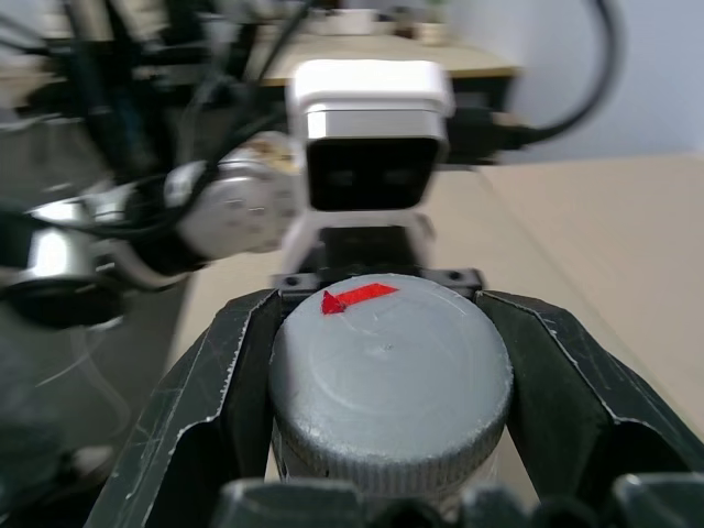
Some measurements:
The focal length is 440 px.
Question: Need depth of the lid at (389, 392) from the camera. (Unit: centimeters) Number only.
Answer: 7.7

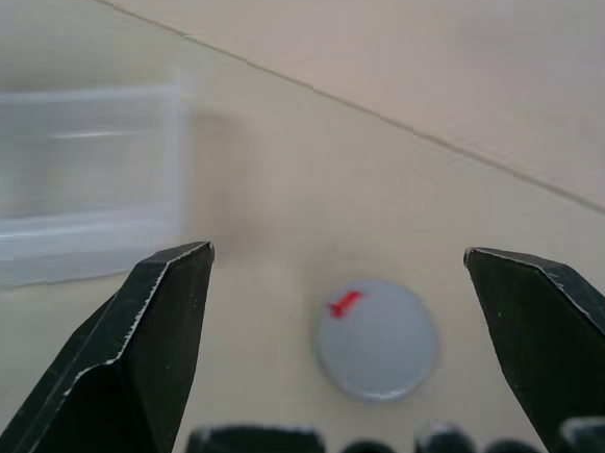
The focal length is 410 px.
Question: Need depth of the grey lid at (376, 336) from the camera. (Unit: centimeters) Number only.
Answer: 15.8

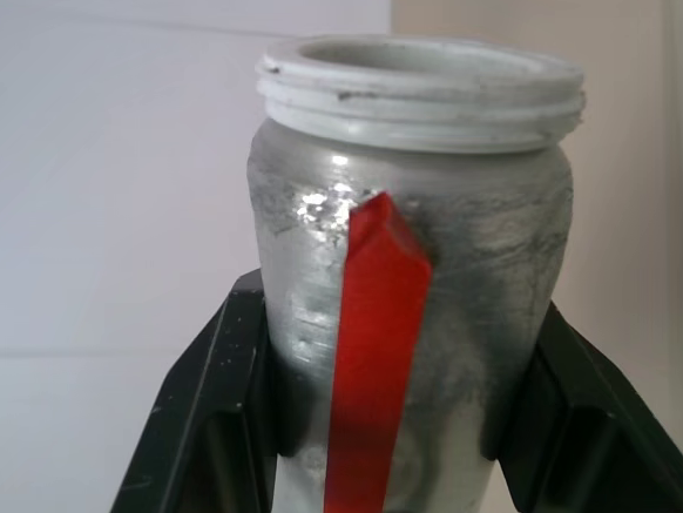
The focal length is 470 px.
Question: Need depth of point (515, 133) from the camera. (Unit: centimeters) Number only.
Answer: 5.3

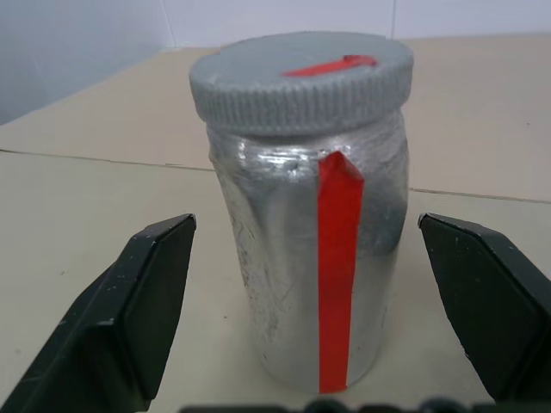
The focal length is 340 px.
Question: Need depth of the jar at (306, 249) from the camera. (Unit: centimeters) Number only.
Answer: 7.9

